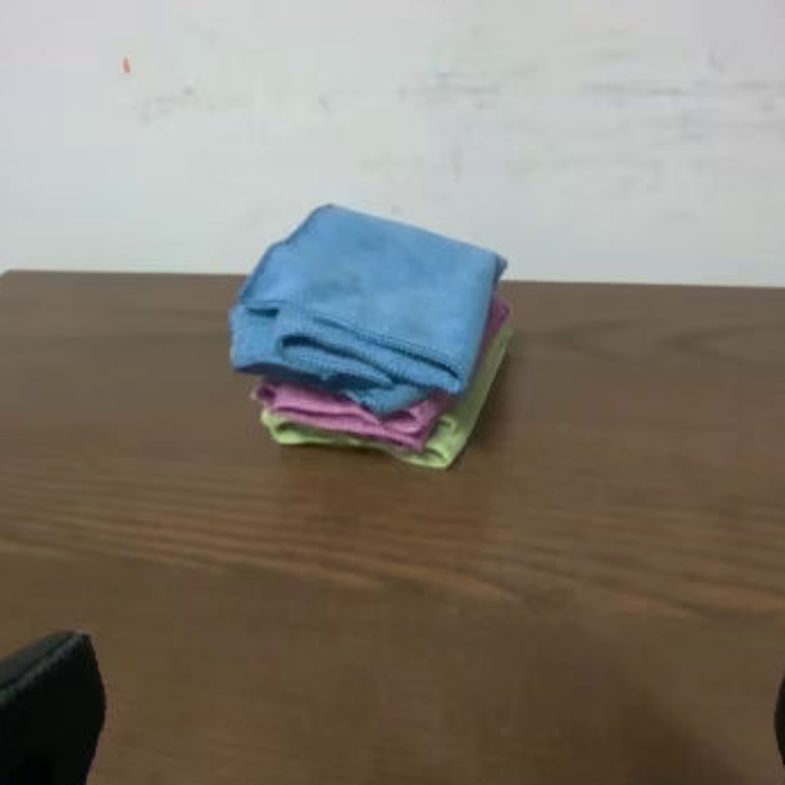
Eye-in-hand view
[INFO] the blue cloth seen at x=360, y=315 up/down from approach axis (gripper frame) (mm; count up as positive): -50
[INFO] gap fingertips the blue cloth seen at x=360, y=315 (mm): 294
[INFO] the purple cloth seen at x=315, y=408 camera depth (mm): 389
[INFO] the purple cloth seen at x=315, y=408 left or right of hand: left
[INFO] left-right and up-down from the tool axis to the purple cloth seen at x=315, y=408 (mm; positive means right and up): (-62, -98)
